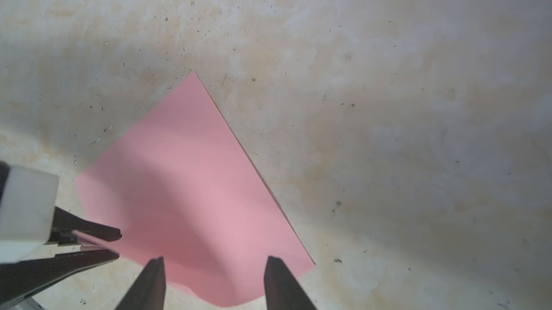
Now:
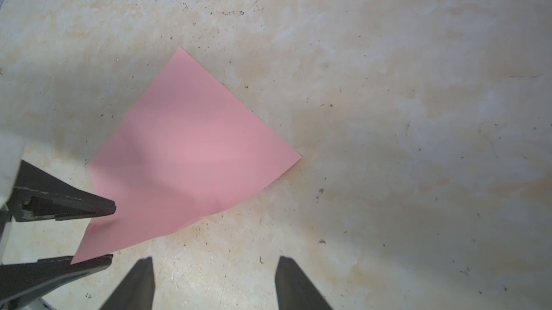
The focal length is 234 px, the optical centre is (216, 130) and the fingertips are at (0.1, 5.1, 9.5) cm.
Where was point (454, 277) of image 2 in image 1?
[491, 307]
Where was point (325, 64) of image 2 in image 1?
[347, 55]
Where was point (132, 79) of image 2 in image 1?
[123, 66]
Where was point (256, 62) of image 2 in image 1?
[265, 50]
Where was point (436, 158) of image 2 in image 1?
[476, 172]
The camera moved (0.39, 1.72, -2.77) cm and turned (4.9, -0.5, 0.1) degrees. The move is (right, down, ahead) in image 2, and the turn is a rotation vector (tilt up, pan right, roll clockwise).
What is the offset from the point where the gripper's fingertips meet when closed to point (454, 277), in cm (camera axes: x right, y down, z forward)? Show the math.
Match in image 1: (491, 307)
Lens distortion: small
With the camera's turn undone = (491, 307) rotated by (-4.9, 0.5, -0.1) degrees = (517, 342)
Disparity in y = 342 - 277 = 65 px
Pixels from centre = 342 - 130 = 212 px
Depth = (focal length * move down - pixels from centre * move ahead) / disparity = (234 * 1.72 - 212 * (-2.77)) / 65 = (402.48 - (-587.24)) / 65 = 989.72 / 65 = 15.2 cm
Right of the camera ~ 15.5 cm
Down from the camera ~ 8.9 cm
From the fingertips = (right, down, depth) - fingertips = (15.5, 8.9, 15.2) - (0.1, 5.1, 9.5) = (15.4, 3.8, 5.7) cm
If I closed now, would that point be between the fingertips? no
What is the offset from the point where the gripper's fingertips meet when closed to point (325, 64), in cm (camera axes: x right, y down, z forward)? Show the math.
Match in image 1: (347, 55)
Lens distortion: small
With the camera's turn undone = (347, 55) rotated by (-4.9, 0.5, -0.1) degrees = (346, 76)
Disparity in x = 346 - 325 = 21 px
Pixels from centre = 346 - 216 = 130 px
Depth = (focal length * move right - pixels from centre * move ahead) / disparity = (234 * 0.39 - 130 * (-2.77)) / 21 = (91.26 - (-360.1)) / 21 = 451.36 / 21 = 21.5 cm
Right of the camera ~ 10.1 cm
Down from the camera ~ -5.6 cm
From the fingertips = (right, down, depth) - fingertips = (10.1, -5.6, 21.5) - (0.1, 5.1, 9.5) = (10.0, -10.7, 12.0) cm
If I closed now, would that point be between the fingertips? no
